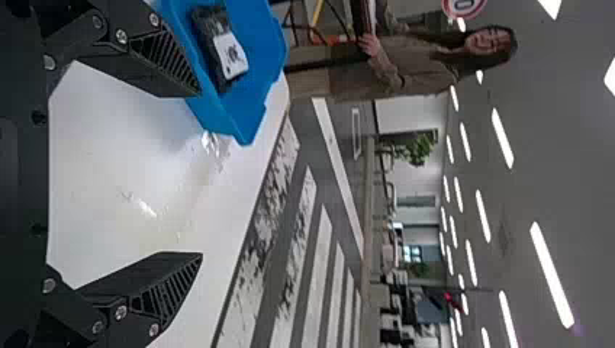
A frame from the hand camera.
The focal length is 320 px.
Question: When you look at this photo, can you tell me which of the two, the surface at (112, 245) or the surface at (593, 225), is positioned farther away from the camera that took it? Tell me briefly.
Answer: My answer is the surface at (593, 225).

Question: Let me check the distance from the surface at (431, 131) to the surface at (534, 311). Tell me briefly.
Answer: Roughly 6.29m in a straight line.

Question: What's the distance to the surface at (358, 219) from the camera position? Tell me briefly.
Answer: 7.01m or so.

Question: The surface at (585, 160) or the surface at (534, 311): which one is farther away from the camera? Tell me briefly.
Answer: the surface at (534, 311)

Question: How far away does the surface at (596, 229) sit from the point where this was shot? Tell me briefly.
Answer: Its depth is about 2.94m.

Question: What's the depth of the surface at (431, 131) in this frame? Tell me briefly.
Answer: Somewhere near 9.81m.

